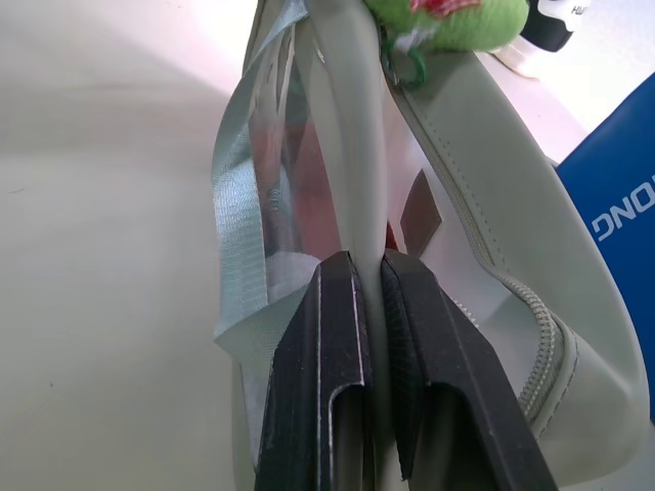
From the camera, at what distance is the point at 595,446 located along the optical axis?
8.4 cm

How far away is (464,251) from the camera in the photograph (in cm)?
12.7

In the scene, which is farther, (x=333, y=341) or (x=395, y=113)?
(x=395, y=113)

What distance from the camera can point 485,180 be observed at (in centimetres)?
12.5

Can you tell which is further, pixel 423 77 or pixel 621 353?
pixel 423 77

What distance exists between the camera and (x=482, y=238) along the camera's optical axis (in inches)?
4.65

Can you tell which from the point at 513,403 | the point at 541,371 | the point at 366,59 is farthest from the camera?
the point at 366,59

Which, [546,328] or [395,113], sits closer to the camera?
[546,328]

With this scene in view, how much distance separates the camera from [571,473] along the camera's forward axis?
0.280 feet

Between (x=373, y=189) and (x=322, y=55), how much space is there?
5.1cm

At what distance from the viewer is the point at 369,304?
8.0cm

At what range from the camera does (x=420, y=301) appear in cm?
6.9

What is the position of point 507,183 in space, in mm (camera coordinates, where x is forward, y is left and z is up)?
(122, -56, 19)

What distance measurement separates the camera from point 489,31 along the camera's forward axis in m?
0.140

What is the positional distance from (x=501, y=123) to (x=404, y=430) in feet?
0.337

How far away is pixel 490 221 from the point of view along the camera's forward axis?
0.392 ft

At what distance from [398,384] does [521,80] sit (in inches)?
24.97

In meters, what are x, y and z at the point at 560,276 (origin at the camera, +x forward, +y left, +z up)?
(0.108, -0.063, -0.008)

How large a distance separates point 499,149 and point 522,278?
4.2 centimetres

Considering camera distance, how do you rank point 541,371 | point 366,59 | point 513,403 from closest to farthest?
point 513,403 → point 541,371 → point 366,59

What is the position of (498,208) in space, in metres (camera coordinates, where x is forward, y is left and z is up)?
(0.120, -0.052, 0.011)

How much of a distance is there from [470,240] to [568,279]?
0.027 m

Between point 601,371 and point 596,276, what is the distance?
0.033 meters
